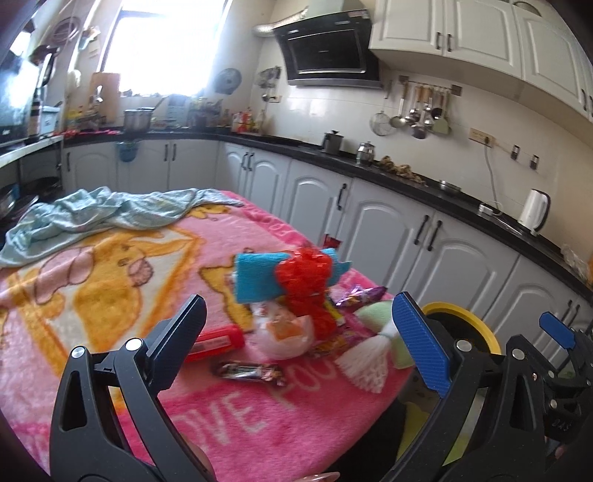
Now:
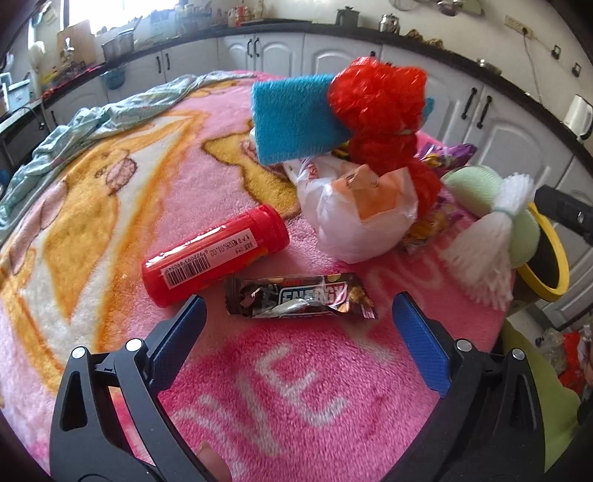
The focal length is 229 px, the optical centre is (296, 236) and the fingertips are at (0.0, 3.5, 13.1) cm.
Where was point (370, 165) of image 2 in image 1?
[292, 311]
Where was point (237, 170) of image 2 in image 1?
[221, 297]
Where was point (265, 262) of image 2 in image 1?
[233, 352]
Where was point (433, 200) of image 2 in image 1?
[334, 329]
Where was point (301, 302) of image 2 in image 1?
[247, 374]
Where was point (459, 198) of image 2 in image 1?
[366, 325]
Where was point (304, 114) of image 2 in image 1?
[261, 280]
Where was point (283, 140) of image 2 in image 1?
[250, 292]
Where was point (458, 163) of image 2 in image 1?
[374, 299]
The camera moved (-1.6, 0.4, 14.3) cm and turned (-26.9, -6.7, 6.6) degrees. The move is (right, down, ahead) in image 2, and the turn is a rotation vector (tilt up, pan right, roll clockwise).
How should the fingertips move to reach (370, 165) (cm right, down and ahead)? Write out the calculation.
In image 1: (292, 311)
Lens distortion: too large to triangulate
Depth by eye: about 13.9 cm
Right of the camera: about 4.8 cm
Down from the camera: about -4.6 cm
From the fingertips = (right, down, depth) - fingertips = (4.8, -4.6, 13.9) - (0.0, 3.5, 13.1) = (4.8, -8.1, 0.8) cm
Would closing now pinch that exact spot? no
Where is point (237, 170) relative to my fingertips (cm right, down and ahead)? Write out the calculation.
In image 1: (221, 297)
Lens distortion: too large to triangulate
Depth by eye: about 20.9 cm
Right of the camera: about -5.7 cm
Down from the camera: about -6.3 cm
From the fingertips = (right, down, depth) - fingertips = (-5.7, -6.3, 20.9) - (0.0, 3.5, 13.1) = (-5.7, -9.8, 7.8) cm
Would closing now pinch that exact spot? no
